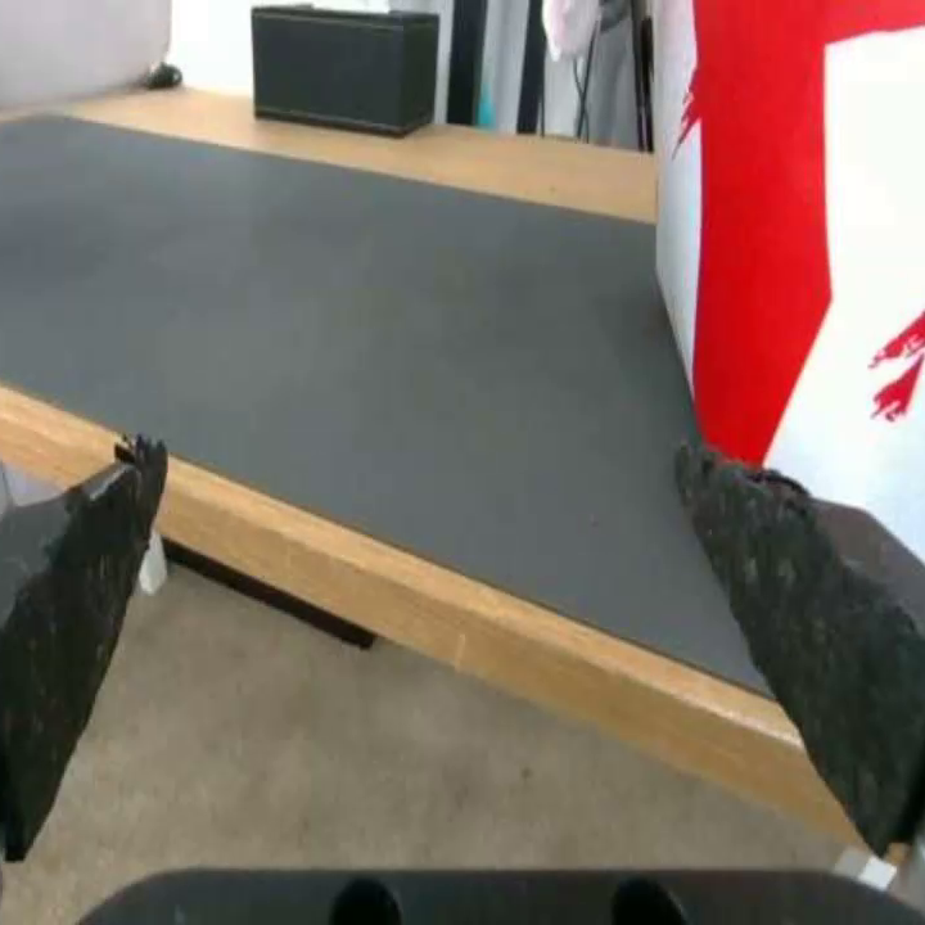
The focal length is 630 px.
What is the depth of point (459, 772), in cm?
111.5
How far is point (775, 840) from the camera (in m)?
1.043
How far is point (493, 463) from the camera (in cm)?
29.9
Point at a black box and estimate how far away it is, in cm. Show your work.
Location: (357, 72)
Edge pixels: (255, 65), (435, 76)
Size in pixels = sqrt((435 - 255)**2 + (76 - 65)**2) = 180 px
Actual size ~ 22.4 cm
Depth = focal length * actual size / size in pixels = 630 * 22.4 / 180 = 78.4 cm
